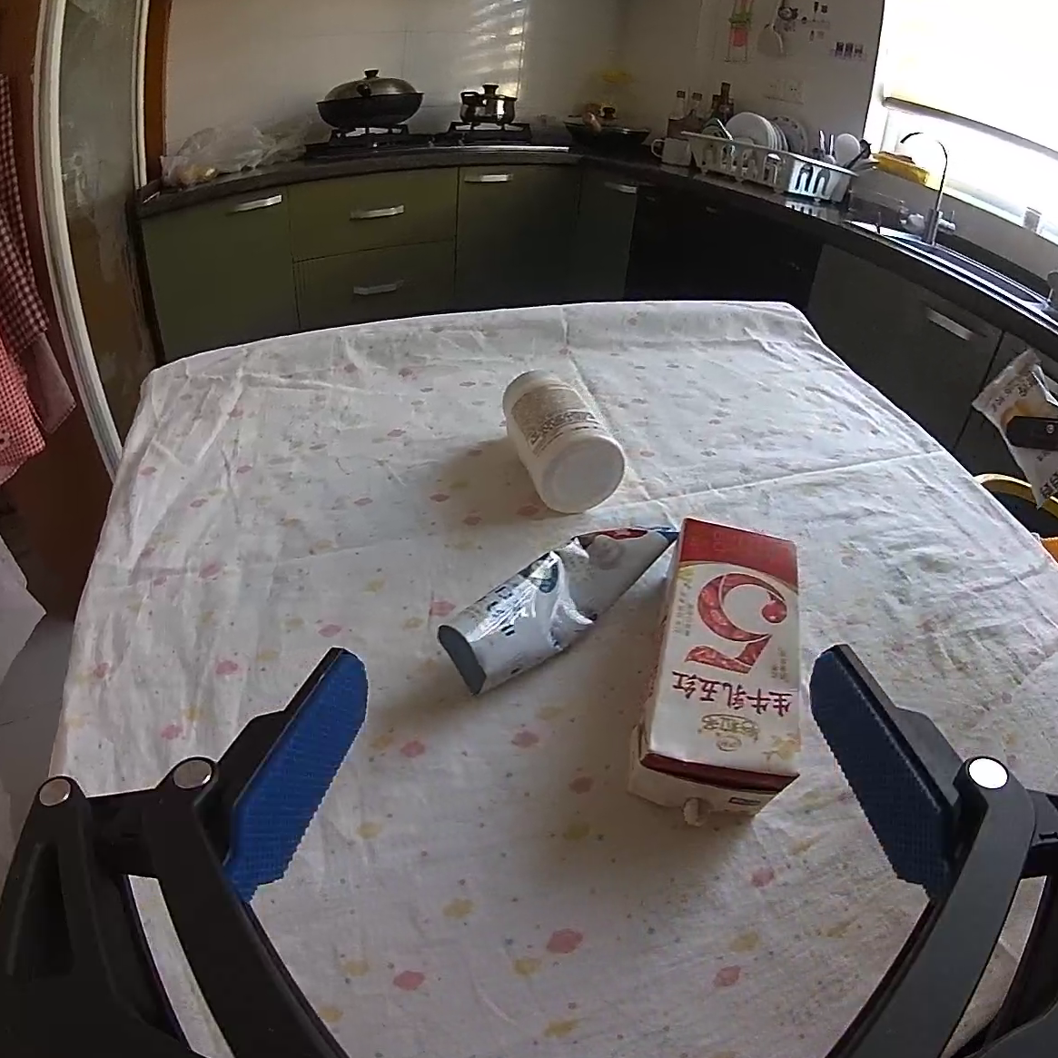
Quick one: the white bottle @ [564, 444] narrower than 7 cm?

Yes

In the photo, compared with the white bottle, is the carton @ [715, 739] down or up?

Down

Centring the carton @ [715, 739] horizontally in the frame: does it need to travel right or left?

Left

Along the camera's depth axis, is the carton @ [715, 739] farther or closer than the white bottle?

Closer

